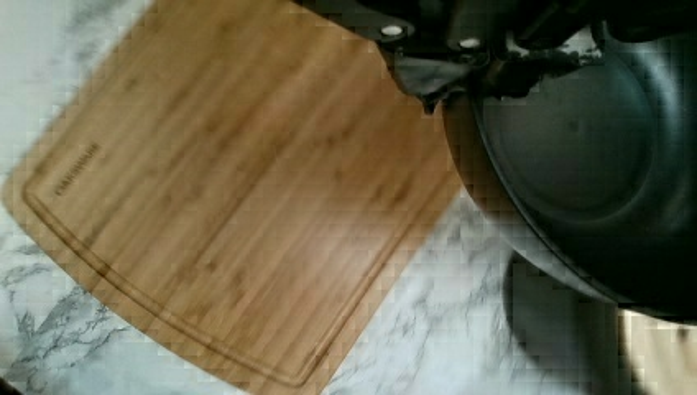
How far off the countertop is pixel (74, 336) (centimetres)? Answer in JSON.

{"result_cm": 0.0}

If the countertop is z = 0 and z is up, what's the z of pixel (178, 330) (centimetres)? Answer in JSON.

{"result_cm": 1.7}

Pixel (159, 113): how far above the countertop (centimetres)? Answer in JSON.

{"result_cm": 1.8}

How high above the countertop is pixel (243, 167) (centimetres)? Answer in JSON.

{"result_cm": 1.7}

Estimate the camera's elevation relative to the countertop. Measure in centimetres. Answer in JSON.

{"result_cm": 42.2}

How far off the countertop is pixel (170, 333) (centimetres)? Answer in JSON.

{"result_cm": 1.7}

